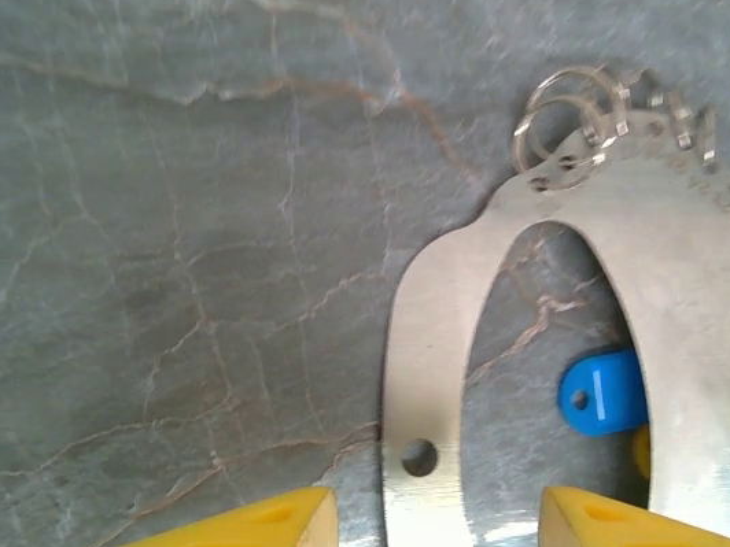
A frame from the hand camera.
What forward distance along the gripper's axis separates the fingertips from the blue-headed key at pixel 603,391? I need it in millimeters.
56 mm.
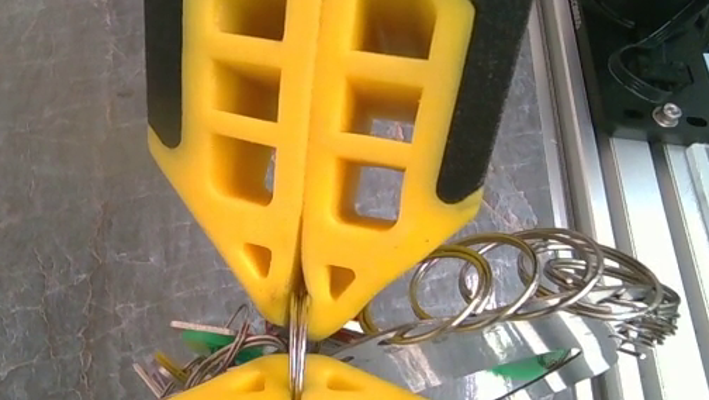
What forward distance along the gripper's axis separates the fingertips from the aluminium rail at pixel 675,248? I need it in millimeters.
164 mm.
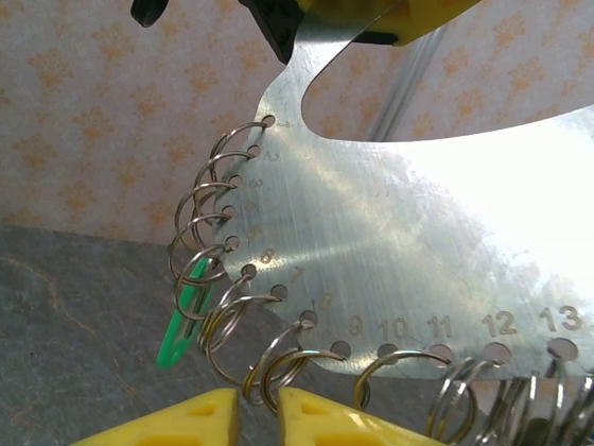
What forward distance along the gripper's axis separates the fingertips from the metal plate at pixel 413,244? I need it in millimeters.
11 mm.
